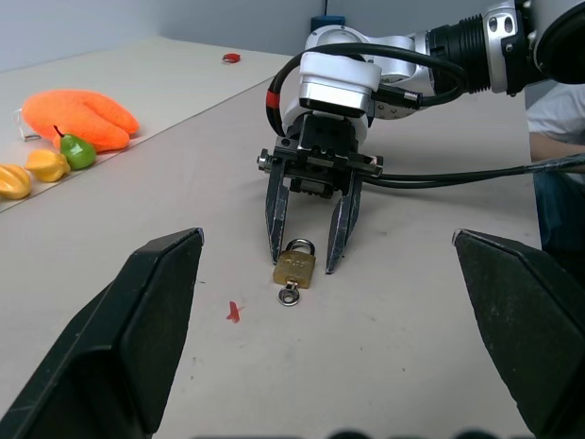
the spot at pixel (321, 291) distance from viewpoint - 23.1 cm
the spot at pixel (320, 241) depth (from camera) - 26.9 cm
camera range to the spot at pixel (345, 377) - 18.3 cm
Distance (the spot at pixel (105, 291), the spot at pixel (345, 377)) - 14.3 cm
closest to lens, the spot at pixel (19, 358) or the spot at pixel (105, 291) - the spot at pixel (105, 291)
